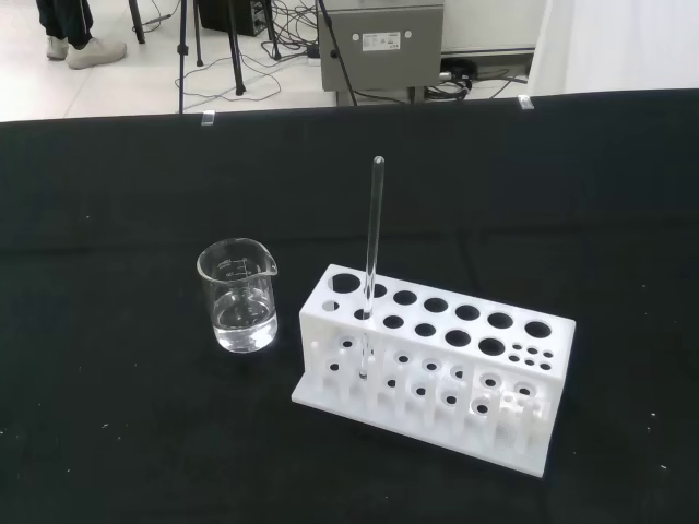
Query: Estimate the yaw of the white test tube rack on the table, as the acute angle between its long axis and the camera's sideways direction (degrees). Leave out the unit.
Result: 21
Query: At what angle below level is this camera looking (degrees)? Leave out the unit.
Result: 40
